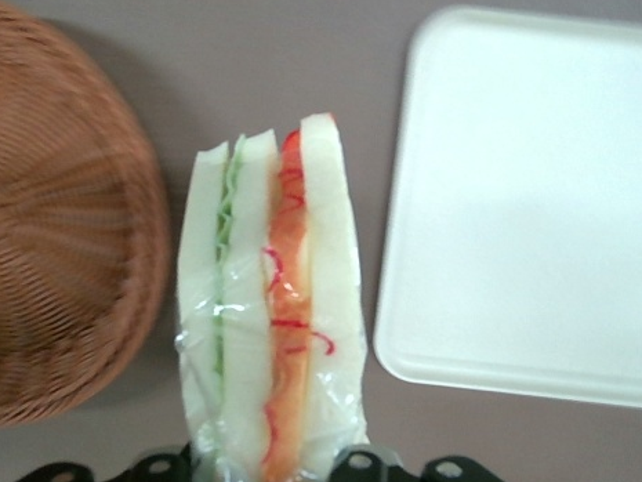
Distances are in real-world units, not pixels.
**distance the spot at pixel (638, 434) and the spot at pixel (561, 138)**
Around 0.244 meters.

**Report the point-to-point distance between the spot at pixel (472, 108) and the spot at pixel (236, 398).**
Around 0.300 meters.

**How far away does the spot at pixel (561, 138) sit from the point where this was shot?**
Around 0.361 meters.

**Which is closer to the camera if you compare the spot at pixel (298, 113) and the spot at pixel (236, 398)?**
The spot at pixel (236, 398).

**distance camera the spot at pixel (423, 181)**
Around 0.376 meters.

